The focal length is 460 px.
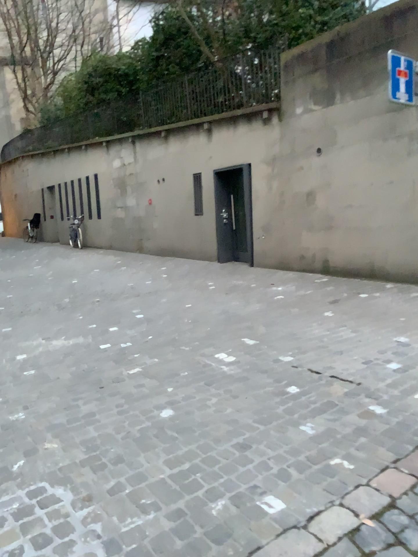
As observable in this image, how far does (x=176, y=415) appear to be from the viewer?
282 cm

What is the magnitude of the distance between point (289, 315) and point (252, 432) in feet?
7.83

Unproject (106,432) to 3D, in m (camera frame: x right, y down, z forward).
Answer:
(-0.59, 0.94, 2.68)

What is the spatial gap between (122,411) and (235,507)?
1216 mm

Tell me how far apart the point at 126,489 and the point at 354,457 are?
110 centimetres

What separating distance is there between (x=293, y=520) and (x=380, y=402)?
1.16m

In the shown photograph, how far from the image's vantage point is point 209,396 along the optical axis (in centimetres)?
307

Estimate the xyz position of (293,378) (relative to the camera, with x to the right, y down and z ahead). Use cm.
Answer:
(60, 74, 321)

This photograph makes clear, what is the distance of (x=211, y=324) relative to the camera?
15.7 feet

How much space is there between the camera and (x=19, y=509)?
206 cm

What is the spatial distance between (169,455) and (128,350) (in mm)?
1920

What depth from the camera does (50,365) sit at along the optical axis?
4000 mm

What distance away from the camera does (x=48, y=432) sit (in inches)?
109

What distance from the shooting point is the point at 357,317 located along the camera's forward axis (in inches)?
177

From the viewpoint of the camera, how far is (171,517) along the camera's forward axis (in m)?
1.91

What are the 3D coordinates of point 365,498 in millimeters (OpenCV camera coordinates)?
(666, 954, 1941)

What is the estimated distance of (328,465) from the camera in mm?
2186
